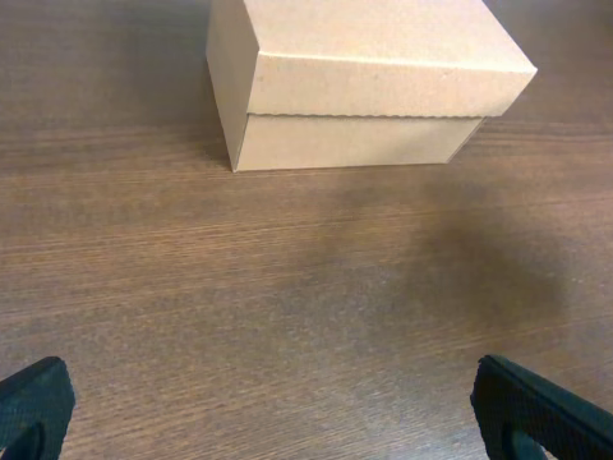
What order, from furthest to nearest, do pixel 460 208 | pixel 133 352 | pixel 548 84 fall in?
pixel 548 84 > pixel 460 208 > pixel 133 352

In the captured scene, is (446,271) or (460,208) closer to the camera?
(446,271)

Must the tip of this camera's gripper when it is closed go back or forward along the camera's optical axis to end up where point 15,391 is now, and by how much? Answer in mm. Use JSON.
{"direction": "back", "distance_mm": 23}

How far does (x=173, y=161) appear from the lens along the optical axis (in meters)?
0.29

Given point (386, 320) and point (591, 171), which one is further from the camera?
point (591, 171)

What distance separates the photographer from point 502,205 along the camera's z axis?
36.5cm

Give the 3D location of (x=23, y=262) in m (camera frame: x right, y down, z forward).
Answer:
(-0.159, 0.018, 0.220)

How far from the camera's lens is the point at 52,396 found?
8.4cm

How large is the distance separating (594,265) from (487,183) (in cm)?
10.8

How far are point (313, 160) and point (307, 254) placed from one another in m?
0.07

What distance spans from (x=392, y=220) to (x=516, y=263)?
0.343ft

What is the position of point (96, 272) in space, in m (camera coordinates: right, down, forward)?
(-0.121, 0.025, 0.230)

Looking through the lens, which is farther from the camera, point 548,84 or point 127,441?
point 548,84

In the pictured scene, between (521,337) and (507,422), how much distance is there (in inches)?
9.43

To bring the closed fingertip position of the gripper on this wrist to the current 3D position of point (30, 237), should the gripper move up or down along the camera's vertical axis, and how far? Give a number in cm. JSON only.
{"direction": "up", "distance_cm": 3.0}

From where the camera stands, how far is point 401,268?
29.7cm

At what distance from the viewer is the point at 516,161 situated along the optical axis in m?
0.40

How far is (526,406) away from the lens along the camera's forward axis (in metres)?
0.08

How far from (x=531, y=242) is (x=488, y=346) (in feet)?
0.38

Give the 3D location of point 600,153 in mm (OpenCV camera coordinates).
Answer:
(309, -80, 454)

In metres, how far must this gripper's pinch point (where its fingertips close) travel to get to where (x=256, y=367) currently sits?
0.14

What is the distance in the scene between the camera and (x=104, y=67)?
31.5 cm

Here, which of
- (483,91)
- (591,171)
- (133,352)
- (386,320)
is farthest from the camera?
(591,171)

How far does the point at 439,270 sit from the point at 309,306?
0.11m

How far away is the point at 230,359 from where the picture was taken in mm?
228

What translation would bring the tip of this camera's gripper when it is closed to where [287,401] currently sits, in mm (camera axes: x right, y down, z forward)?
(-3, 60, 131)

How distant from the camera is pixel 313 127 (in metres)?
0.28
